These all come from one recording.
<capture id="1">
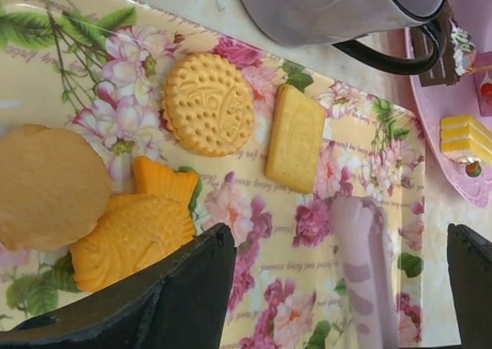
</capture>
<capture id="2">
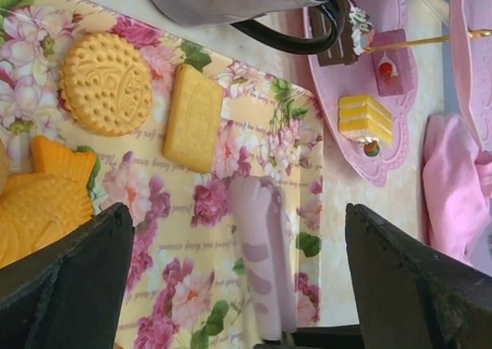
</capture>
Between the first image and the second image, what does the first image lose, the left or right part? right
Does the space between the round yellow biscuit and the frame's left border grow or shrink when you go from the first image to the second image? shrink
